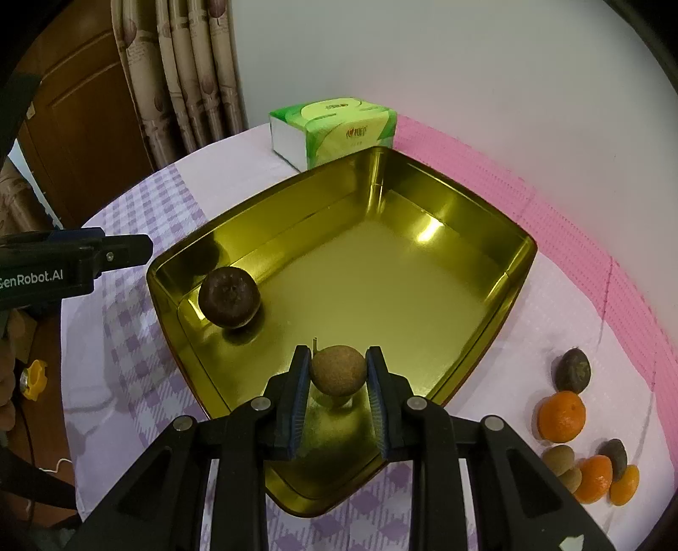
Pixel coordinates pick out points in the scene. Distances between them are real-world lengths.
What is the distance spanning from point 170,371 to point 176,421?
4.39 inches

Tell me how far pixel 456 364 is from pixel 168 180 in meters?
0.399

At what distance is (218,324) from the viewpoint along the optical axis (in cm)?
15.4

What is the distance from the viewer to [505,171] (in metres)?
0.306

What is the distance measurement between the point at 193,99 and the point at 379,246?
1.022 meters

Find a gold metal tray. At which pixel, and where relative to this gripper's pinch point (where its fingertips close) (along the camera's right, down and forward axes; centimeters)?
[402,271], offset (5.0, -4.9, 6.9)

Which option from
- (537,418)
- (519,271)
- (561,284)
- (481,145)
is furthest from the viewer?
(481,145)

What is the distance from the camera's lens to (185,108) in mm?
702

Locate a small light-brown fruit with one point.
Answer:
[338,373]

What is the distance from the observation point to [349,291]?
0.618 feet

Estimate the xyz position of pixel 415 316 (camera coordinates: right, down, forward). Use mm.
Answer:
(55, 20, 177)

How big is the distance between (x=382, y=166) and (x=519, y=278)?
16.6 centimetres

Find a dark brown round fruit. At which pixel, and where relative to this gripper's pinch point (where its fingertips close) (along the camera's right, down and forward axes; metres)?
[228, 297], offset (-0.069, -0.030, 0.025)

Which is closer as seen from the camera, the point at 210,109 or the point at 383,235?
the point at 383,235

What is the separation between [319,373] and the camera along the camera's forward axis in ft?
0.353

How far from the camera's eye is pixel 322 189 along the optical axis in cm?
21.7

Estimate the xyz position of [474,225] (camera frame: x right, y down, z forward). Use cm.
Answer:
(12.0, -5.4, 20.1)

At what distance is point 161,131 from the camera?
27.76 inches

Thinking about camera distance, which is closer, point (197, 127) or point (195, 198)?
point (195, 198)

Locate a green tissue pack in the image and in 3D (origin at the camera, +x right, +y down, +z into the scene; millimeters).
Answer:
[334,131], at (-3, -166, 244)

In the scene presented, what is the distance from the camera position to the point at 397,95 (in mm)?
382
